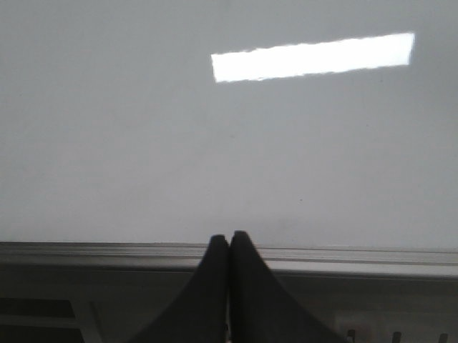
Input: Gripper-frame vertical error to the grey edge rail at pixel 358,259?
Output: Down: 79 millimeters.
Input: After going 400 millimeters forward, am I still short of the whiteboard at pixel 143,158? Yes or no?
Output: No.
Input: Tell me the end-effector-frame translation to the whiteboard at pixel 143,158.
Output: Left: 72 millimeters, down: 27 millimeters and forward: 177 millimeters.
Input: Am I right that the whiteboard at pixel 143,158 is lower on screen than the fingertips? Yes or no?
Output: No.
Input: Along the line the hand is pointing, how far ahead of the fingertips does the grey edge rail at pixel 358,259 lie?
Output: 109 millimeters.
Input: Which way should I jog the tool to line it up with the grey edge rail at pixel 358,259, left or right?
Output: Right.
